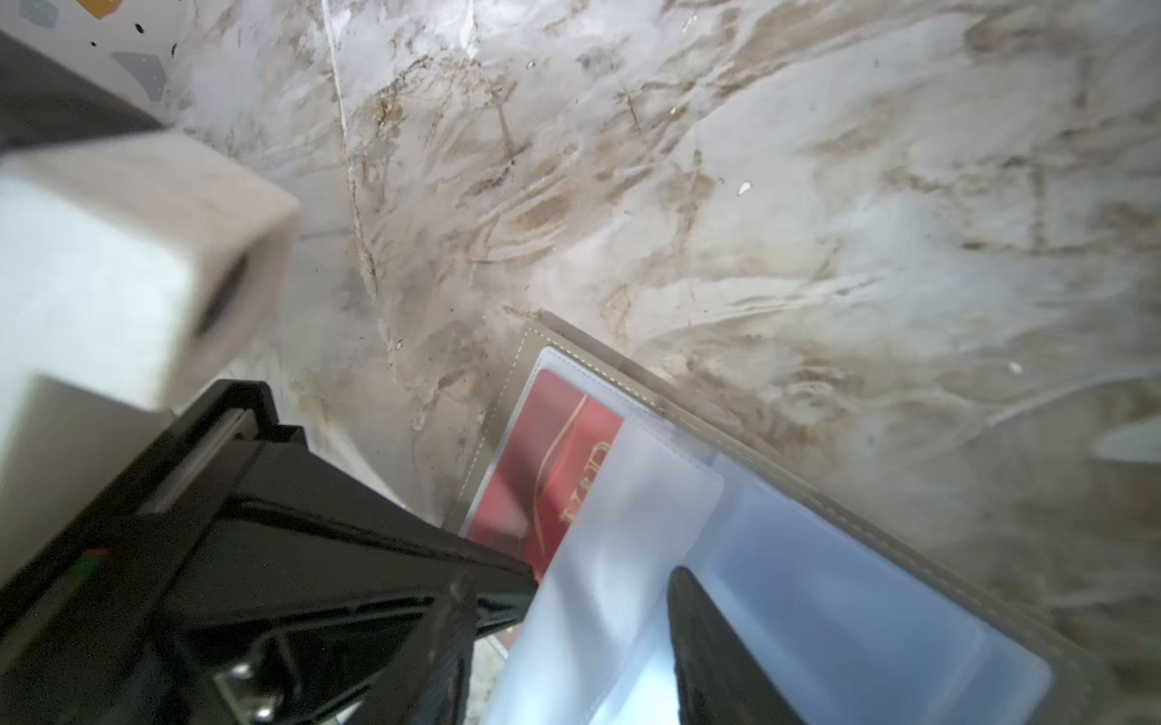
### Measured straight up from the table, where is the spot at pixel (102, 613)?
Roughly 4.0 inches.

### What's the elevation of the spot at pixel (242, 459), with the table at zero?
Roughly 3.0 inches.

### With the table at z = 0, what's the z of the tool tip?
Roughly 1.6 inches.

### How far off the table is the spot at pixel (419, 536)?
Roughly 1.9 inches.

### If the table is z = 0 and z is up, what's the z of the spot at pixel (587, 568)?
Roughly 1.0 inches.

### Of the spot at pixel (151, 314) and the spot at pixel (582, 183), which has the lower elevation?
The spot at pixel (582, 183).

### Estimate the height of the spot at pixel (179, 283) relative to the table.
Roughly 4.2 inches.

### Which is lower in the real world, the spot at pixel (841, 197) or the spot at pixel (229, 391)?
The spot at pixel (841, 197).

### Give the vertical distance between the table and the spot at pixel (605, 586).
Roughly 1.0 inches.

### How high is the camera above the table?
Roughly 5.0 inches.

